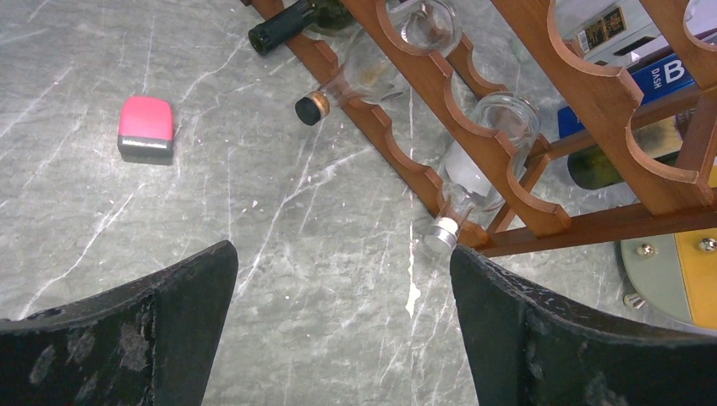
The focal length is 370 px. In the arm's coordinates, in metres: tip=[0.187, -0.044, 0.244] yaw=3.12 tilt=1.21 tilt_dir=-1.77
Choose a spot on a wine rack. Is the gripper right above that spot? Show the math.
Wine rack: pixel (675, 209)
Going straight down, the gripper lands at: (243, 282)
Gap right in the picture ≈ 0.271 m
Gap up in the picture ≈ 0.052 m
Picture right, in the arm's axes = (cos(yaw), sin(yaw)) = (cos(3.12), sin(3.12)) = (-1.000, 0.022)
Picture up, in the arm's axes = (-sin(yaw), cos(yaw)) = (-0.022, -1.000)
Move = gap right × picture right + gap up × picture up = 0.271 × (-1.000, 0.022) + 0.052 × (-0.022, -1.000) = (-0.272, -0.046) m
Target = tip + move = (0.187, -0.044) + (-0.272, -0.046) = (-0.085, -0.090) m
Length of the move = √((-0.272)² + (-0.046)²) = 0.276 m
Lined up (within 0.02 m)? 0.276 ≥ 0.02, so no
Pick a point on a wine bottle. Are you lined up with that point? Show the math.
Wine bottle: pixel (292, 21)
Going straight down, the gripper lands at: (243, 282)
Gap right in the picture ≈ 0.015 m
Gap up in the picture ≈ 0.276 m
Picture right, in the arm's axes = (cos(yaw), sin(yaw)) = (cos(3.12), sin(3.12)) = (-1.000, 0.022)
Picture up, in the arm's axes = (-sin(yaw), cos(yaw)) = (-0.022, -1.000)
Move = gap right × picture right + gap up × picture up = 0.015 × (-1.000, 0.022) + 0.276 × (-0.022, -1.000) = (-0.021, -0.276) m
Target = tip + move = (0.187, -0.044) + (-0.021, -0.276) = (0.166, -0.320) m
Length of the move = √((-0.021)² + (-0.276)²) = 0.277 m
Lined up (within 0.02 m)? 0.277 ≥ 0.02, so no
